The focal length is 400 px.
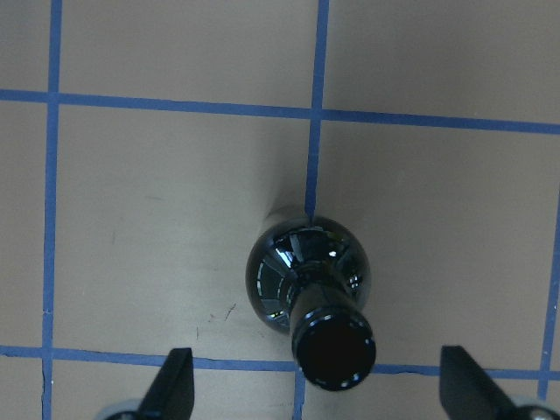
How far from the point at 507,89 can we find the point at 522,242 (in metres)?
0.146

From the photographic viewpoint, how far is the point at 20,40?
14.30 inches

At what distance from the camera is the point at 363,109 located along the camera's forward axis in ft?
1.229

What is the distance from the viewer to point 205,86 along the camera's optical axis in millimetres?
370

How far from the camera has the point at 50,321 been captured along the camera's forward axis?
0.383 m

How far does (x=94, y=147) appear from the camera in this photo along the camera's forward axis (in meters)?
0.372

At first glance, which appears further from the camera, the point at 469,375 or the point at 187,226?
the point at 187,226

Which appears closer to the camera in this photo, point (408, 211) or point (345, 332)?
point (345, 332)

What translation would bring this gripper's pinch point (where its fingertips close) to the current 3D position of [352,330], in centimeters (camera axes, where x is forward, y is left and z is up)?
(-2.7, -1.1, 1.8)

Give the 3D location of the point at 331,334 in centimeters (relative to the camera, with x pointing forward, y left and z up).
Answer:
(13.4, -1.6, -4.2)

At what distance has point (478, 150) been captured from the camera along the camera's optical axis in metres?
0.380

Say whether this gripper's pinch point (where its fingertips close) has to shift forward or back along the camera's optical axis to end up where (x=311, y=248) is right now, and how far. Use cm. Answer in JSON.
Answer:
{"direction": "forward", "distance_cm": 5.6}

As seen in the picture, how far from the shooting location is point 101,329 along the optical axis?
38.5cm

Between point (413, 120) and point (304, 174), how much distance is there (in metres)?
0.113

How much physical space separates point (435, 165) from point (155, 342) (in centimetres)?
31.4

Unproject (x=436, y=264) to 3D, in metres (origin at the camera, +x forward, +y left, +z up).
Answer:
(0.387, -0.146, -0.053)

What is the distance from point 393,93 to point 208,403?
34.4 centimetres

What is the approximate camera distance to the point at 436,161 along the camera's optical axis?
1.246ft

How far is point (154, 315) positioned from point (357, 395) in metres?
0.212

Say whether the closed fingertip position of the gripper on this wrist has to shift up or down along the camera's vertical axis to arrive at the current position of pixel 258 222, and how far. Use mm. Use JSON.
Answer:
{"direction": "up", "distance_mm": 46}

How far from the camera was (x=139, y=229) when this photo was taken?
37.9 centimetres

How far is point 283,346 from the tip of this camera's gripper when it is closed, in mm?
241

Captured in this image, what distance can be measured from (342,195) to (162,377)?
28.0cm

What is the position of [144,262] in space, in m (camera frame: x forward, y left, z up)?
(0.381, 0.131, -0.050)

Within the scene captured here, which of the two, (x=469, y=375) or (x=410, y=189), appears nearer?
(x=469, y=375)
